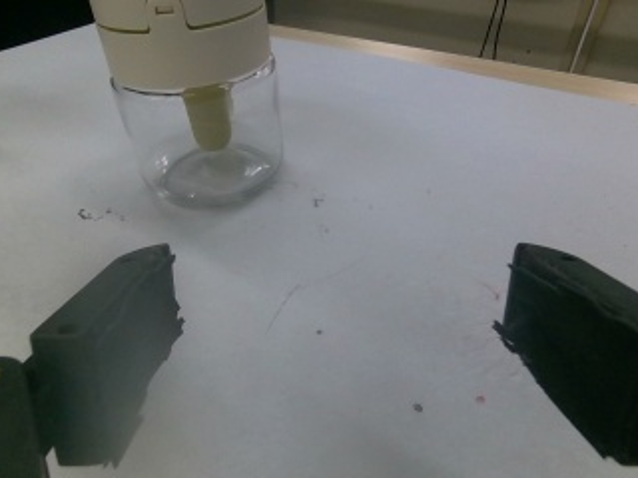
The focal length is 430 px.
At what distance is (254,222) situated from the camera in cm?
22.8

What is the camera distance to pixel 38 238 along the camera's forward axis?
223mm

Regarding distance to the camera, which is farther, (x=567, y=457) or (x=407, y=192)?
(x=407, y=192)

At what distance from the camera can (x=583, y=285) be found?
3.03 inches

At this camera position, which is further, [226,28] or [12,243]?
[12,243]

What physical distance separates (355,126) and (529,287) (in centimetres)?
23.5

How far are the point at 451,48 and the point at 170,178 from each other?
1.413 metres

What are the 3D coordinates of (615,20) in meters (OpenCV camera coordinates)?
(0.791, -0.585, 1.182)

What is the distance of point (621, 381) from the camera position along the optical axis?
6.9 cm

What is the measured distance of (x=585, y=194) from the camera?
238 millimetres

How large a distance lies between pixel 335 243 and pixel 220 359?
8.0 cm

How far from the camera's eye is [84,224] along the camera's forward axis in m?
0.230

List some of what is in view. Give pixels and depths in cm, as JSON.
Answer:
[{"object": "jar", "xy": [204, 140], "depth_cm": 21.0}]

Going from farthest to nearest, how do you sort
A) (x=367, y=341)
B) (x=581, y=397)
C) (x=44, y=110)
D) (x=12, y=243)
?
(x=44, y=110) → (x=12, y=243) → (x=367, y=341) → (x=581, y=397)

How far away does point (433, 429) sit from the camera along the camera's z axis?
0.144 m

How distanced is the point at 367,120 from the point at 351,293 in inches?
6.47

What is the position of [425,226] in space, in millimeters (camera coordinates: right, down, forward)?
(54, -7, 222)

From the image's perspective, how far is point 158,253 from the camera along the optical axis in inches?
3.56
